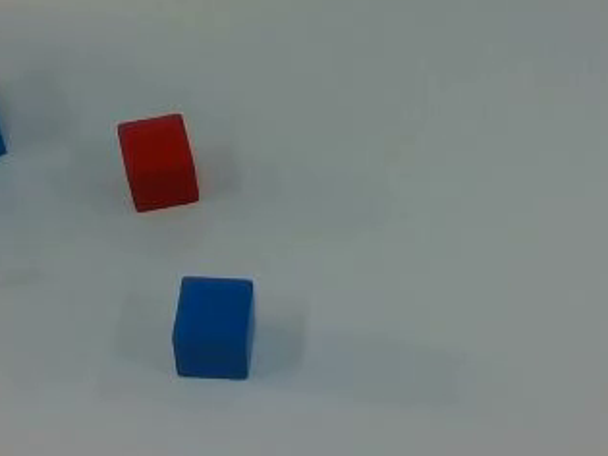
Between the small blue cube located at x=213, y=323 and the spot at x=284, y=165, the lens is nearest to the small blue cube located at x=213, y=323.
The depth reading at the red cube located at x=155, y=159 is 0.500m.
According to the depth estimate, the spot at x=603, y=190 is 0.520m from the camera.
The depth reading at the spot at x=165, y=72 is 0.576m.
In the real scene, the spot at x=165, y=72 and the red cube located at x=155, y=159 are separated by 0.089m, point to point.
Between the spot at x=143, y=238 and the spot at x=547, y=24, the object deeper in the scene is the spot at x=547, y=24.
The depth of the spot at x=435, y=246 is 0.501m.
